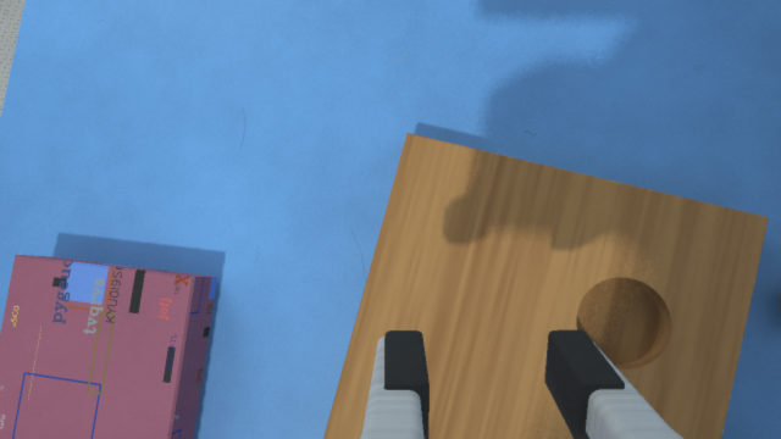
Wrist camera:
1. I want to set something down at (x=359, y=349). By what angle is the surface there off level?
0 deg
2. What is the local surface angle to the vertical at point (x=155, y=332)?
90 deg
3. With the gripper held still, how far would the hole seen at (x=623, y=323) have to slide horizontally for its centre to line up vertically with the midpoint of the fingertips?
5 cm
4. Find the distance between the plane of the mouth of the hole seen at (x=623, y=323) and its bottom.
1 cm
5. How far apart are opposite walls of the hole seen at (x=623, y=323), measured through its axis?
3 cm
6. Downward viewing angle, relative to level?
81 deg
